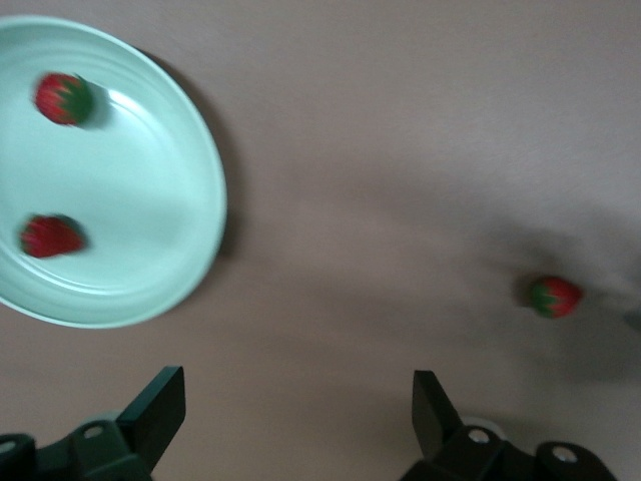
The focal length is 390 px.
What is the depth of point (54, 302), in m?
0.28
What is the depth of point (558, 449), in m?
0.10
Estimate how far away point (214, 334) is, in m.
0.31
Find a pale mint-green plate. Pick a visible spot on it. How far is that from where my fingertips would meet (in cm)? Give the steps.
Where the fingertips would meet: pixel (299, 391), depth ≈ 16.4 cm
Pale mint-green plate: pixel (151, 189), depth ≈ 26.9 cm
Forward = object depth - fingertip depth = 26.9 - 16.4 = 10.5 cm
Right of the fingertips ≈ -10.9 cm
Down from the fingertips ≈ -10.0 cm
Distance = √(forward² + right² + down²) = √(10.5² + (-10.9)² + (-10.0)²) = 18.1 cm
